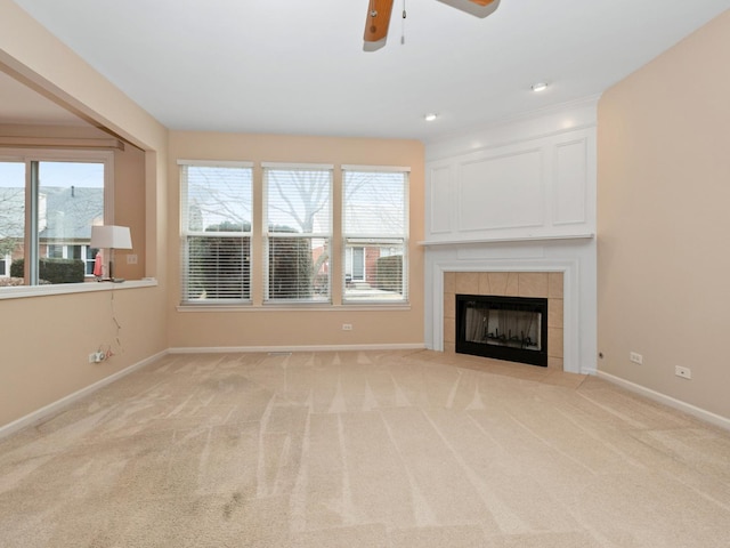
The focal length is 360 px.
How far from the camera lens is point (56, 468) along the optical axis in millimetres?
2020

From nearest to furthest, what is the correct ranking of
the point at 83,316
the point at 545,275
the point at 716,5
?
the point at 716,5
the point at 83,316
the point at 545,275

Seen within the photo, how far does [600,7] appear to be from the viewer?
2.49 m

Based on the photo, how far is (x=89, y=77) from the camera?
318cm

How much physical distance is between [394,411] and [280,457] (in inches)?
40.5

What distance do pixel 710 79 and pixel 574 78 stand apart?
1.05 metres

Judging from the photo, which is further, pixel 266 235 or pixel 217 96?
pixel 266 235

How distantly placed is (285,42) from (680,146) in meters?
3.28

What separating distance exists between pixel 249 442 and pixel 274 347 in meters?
2.62

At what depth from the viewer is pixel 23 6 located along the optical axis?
247 centimetres

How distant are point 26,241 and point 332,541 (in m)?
5.30

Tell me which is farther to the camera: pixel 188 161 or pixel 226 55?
pixel 188 161

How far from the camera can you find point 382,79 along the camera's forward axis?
345 centimetres

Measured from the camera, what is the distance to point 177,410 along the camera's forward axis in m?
2.87

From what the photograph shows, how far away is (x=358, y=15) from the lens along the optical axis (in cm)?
258

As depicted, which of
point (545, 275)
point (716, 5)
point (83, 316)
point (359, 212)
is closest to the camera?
point (716, 5)

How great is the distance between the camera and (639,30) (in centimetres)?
272

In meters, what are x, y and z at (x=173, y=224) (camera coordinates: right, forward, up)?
(-2.55, 4.76, 0.66)

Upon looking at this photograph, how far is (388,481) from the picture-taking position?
1.90 meters

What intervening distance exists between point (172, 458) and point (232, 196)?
11.7 ft

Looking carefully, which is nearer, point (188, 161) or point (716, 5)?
point (716, 5)

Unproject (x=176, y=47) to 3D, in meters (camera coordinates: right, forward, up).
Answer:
(-1.56, 2.95, 1.88)

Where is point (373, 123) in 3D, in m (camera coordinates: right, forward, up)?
(0.11, 4.49, 1.89)
